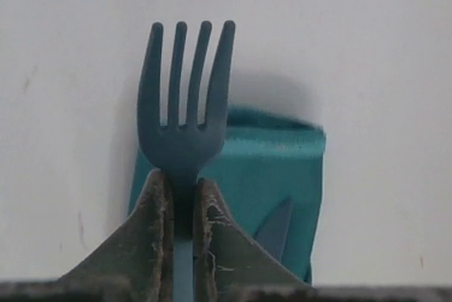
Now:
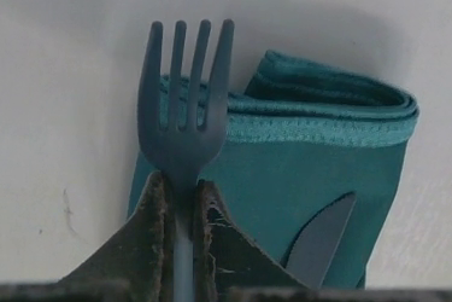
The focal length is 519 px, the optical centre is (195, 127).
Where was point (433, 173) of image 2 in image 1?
[349, 189]
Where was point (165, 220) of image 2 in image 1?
on the gripper
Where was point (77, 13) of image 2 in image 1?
[88, 80]
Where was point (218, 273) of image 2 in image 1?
on the gripper
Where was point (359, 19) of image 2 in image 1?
[277, 79]
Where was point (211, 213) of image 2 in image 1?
on the gripper
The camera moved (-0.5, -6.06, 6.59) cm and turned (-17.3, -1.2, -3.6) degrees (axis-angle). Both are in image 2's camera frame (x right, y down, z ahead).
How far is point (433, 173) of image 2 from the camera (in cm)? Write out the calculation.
Same point in image 1: (349, 189)
Lens distortion: small
Corrected for the turn = (349, 189) rotated by (17.3, 1.2, 3.6) degrees = (363, 41)
Shift in y = 41 − 173 = -132 px
Pixels from centre = 41 − 127 = -86 px
Depth = (focal length × move down − pixels from centre × move ahead) / shift = (519 × (-6.06) − (-86) × 6.59) / (-132) = (-3145.14 − (-566.74)) / (-132) = -2578.4 / (-132) = 19.5 cm
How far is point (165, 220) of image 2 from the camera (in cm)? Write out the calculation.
Same point in image 1: it moves with the camera, so can't triangulate
Depth by eye ≈ 10.6 cm
